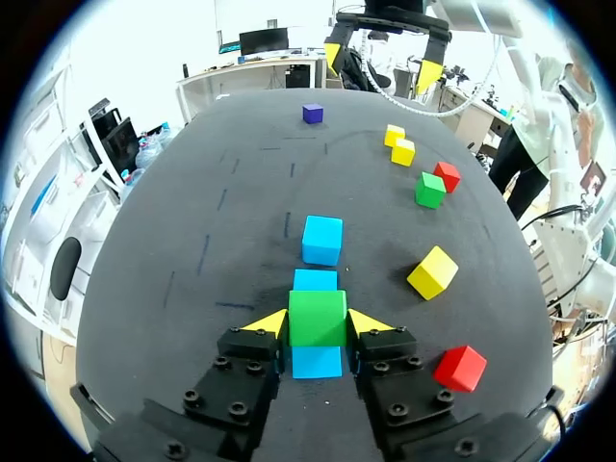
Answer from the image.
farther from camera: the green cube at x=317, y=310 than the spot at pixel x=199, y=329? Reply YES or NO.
NO
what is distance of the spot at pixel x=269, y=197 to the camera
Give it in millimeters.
227 millimeters
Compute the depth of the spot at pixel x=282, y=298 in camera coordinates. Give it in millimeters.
162 millimeters
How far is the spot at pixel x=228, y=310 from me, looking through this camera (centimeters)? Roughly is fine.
15 centimeters
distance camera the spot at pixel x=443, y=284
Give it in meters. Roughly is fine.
0.14 meters
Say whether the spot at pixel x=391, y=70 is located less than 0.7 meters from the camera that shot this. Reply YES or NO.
NO
